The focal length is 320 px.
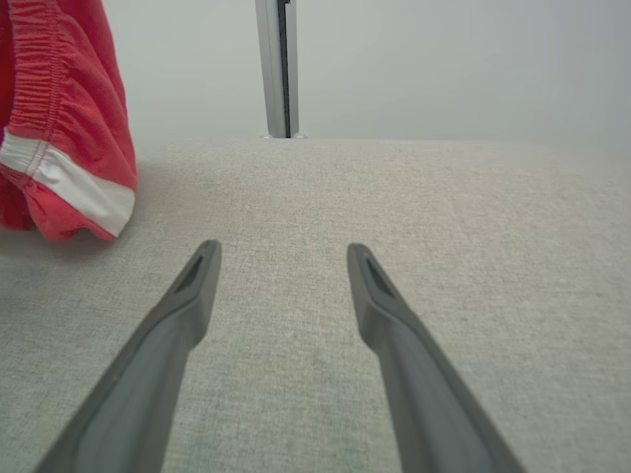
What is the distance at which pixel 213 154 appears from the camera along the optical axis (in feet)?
1.049

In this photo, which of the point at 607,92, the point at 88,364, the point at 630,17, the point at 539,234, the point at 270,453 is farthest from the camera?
the point at 607,92

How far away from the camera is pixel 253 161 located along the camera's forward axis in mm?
308

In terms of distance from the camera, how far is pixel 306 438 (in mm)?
127

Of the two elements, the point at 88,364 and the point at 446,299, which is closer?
the point at 88,364

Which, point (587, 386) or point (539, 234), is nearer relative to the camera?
point (587, 386)

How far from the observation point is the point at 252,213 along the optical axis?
23.3 centimetres

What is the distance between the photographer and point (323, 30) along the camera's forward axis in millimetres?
539

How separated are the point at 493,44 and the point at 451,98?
0.097 metres

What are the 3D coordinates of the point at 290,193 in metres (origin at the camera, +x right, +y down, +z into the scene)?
(-0.020, -0.035, 0.257)

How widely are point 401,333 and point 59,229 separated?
0.623 feet

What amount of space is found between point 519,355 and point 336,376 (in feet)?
0.284

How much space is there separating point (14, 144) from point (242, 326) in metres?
0.155

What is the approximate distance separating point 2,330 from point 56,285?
34mm

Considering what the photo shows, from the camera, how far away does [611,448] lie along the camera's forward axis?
12.8 centimetres

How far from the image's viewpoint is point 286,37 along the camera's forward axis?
55.2 cm

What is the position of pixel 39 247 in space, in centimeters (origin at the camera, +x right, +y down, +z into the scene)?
(-19.0, 0.8, 20.2)

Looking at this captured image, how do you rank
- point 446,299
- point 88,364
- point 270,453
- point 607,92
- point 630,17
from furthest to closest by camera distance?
point 607,92 → point 630,17 → point 446,299 → point 88,364 → point 270,453

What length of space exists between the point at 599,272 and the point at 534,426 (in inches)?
4.54

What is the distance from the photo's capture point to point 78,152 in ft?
0.564

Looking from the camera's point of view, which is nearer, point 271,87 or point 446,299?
point 446,299

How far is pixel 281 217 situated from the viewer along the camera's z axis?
230mm

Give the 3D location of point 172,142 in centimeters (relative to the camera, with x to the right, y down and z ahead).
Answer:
(-15.8, -10.4, 34.2)
